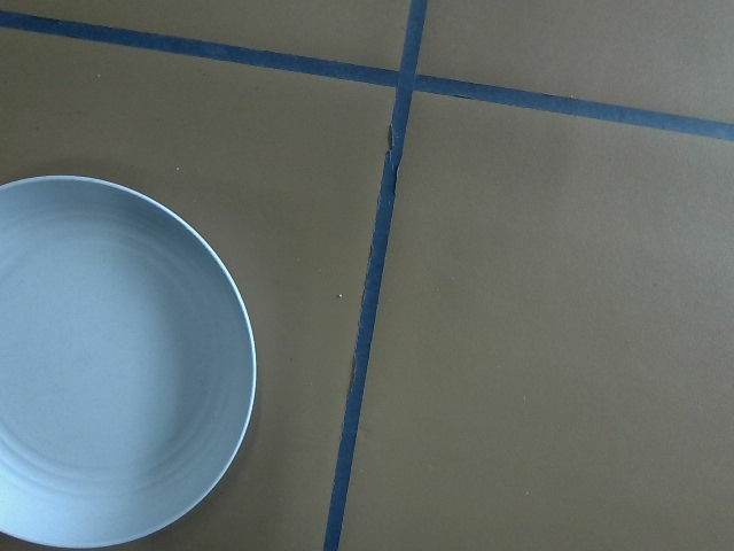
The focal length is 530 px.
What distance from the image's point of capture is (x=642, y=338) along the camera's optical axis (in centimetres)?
34.4

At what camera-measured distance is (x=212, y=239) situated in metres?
0.340

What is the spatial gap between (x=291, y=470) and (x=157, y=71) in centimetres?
26.9

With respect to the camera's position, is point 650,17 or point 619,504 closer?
point 650,17

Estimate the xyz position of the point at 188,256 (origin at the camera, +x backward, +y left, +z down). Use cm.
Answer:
(-32.7, 11.1, -1.1)

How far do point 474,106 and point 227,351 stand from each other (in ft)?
0.716

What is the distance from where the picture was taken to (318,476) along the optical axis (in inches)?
13.82

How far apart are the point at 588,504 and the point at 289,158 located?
30.0cm

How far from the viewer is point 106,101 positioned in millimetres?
333

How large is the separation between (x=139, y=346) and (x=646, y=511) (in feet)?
1.149

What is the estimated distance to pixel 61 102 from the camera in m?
0.333

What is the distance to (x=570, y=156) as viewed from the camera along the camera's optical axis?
0.335 m

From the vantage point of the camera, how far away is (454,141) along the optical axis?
0.334m

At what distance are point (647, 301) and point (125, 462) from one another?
0.352m

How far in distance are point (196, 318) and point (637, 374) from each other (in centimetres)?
28.7

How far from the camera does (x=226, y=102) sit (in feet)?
1.092

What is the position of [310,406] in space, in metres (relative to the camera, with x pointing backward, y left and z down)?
(-0.348, 0.038, 0.087)

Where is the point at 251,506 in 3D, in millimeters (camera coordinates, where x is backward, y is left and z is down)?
(-353, 78, 155)

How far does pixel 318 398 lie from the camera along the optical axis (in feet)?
1.139
